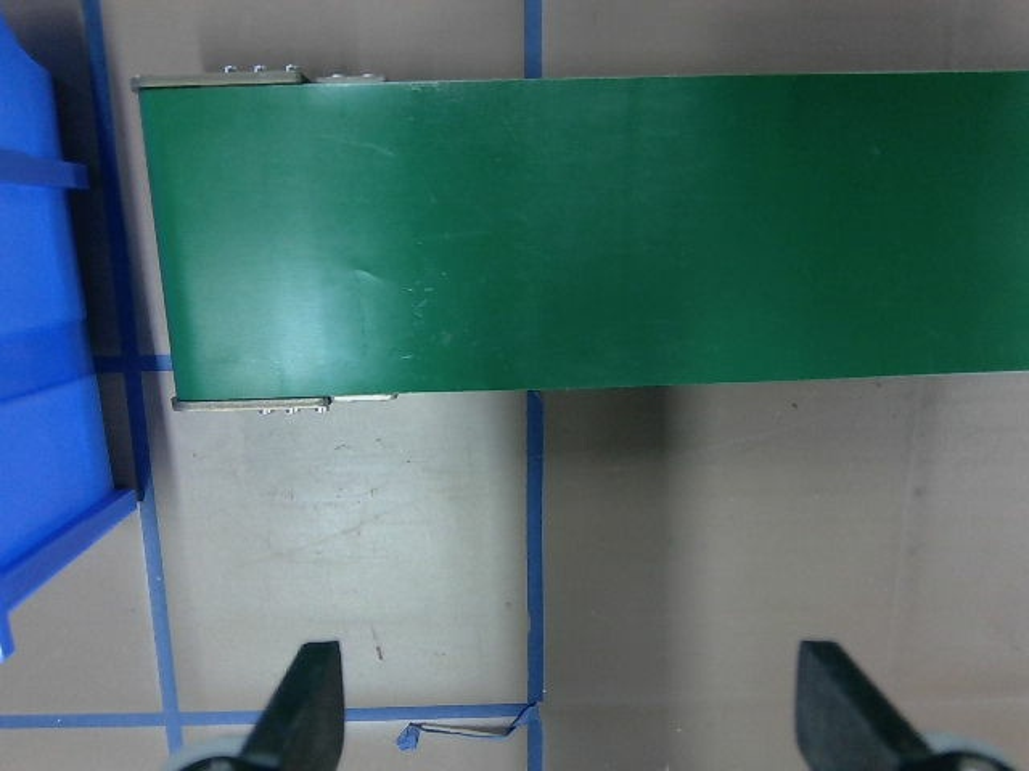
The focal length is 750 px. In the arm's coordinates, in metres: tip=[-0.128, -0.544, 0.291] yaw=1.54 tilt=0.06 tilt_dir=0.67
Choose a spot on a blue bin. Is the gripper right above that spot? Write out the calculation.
Blue bin: pixel (61, 501)
Spot straight below the gripper: (524, 406)
Gap right in the picture ≈ -0.250 m
Gap up in the picture ≈ -0.036 m
Picture right, in the arm's axes = (cos(yaw), sin(yaw)) = (cos(1.54), sin(1.54)) = (0.031, 1.000)
Picture up, in the arm's axes = (-sin(yaw), cos(yaw)) = (-1.000, 0.031)
Move = gap right × picture right + gap up × picture up = -0.250 × (0.031, 1.000) + (-0.036) × (-1.000, 0.031) = (0.028, -0.251) m
Target = tip + move = (-0.128, -0.544) + (0.028, -0.251) = (-0.100, -0.795) m
Length of the move = √(0.028² + (-0.251)²) = 0.253 m
Lined up (within 0.02 m)? 0.253 ≥ 0.02, so no
